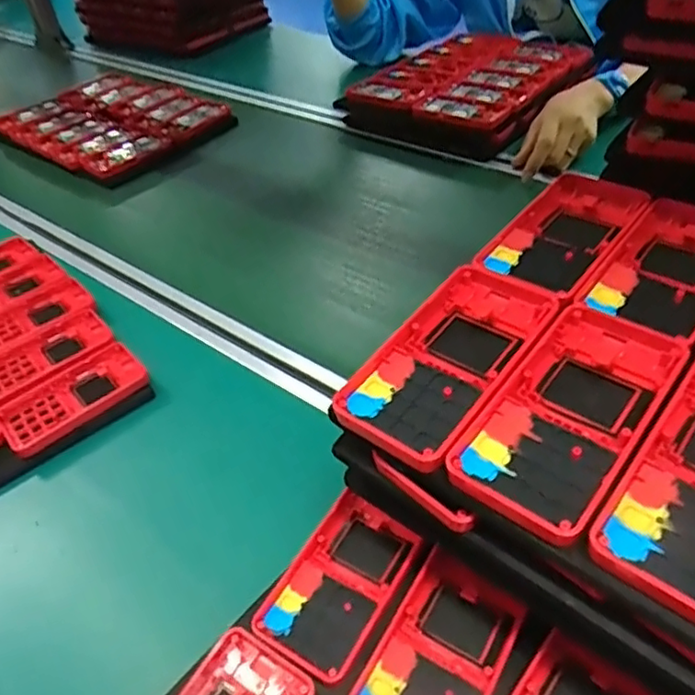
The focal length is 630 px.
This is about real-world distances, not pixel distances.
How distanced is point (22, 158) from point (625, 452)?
101.7 cm

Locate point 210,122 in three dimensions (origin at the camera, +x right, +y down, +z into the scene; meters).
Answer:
(-0.235, -0.384, 1.079)

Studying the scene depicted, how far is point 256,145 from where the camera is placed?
3.480 ft

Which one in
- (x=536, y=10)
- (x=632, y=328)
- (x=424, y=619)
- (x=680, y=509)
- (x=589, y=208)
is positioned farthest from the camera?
(x=536, y=10)

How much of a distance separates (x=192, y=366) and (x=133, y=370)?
5.5cm

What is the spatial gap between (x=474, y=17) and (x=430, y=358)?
1.175 metres

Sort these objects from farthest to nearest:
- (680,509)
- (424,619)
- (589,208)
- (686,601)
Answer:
1. (589,208)
2. (424,619)
3. (680,509)
4. (686,601)

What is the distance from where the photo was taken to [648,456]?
0.880 feet

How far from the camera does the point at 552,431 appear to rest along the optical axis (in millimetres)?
286

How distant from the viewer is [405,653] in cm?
34.7

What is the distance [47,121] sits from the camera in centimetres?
112.0

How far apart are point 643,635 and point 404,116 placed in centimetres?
82.7

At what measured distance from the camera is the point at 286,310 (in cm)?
129.3

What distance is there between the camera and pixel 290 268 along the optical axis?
121.9 cm

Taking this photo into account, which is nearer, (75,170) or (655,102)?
(655,102)

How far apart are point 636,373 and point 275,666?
25.1 centimetres

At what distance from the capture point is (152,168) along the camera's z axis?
980 mm

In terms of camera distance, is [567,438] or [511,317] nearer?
[567,438]

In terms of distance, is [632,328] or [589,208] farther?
[589,208]

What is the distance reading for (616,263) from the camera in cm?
36.9

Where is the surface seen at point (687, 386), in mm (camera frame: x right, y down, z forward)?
(157, 18, 292)

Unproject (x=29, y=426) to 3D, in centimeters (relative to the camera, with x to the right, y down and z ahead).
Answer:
(-27.7, 6.9, 55.1)

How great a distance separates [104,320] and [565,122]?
0.618 meters
